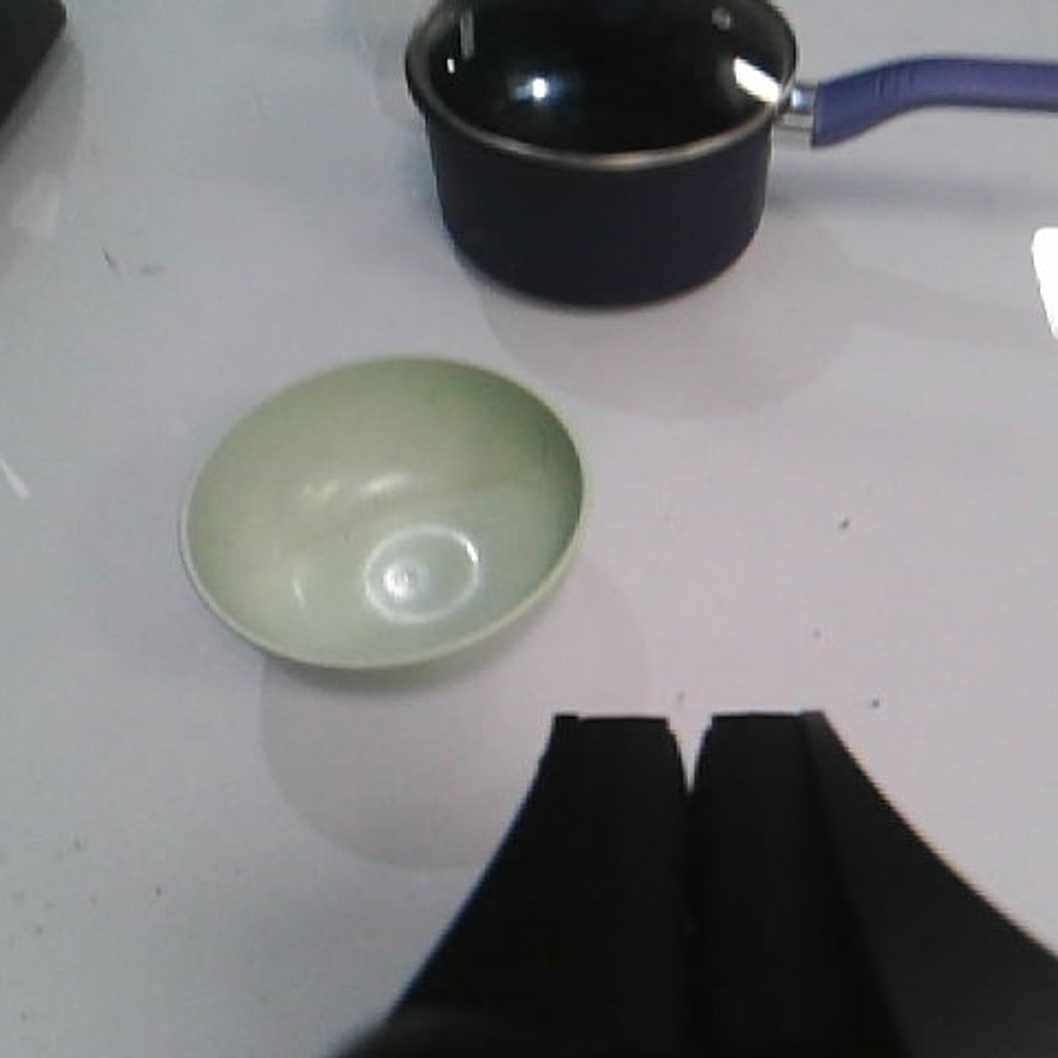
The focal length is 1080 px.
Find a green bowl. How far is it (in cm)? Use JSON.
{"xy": [384, 516], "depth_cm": 43.9}
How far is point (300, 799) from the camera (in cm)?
36.6
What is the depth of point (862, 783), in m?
0.100
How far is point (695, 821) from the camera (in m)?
0.100
